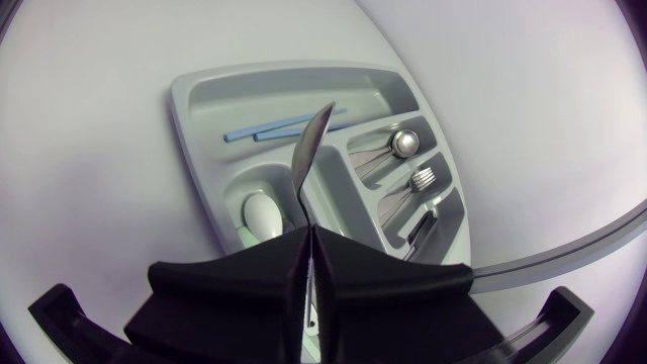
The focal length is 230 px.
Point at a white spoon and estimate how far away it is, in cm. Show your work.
Location: (261, 214)
Edges: (244, 222), (279, 210)
Span in pixels = √((279 - 244)² + (222 - 210)²) = 37 px
True span ≈ 2.9 cm
Distance from the camera = focal length × true span / span in pixels = 230 × 2.9 / 37 = 18.0 cm
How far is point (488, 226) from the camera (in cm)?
56.7
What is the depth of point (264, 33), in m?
0.27
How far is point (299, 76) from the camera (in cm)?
22.4
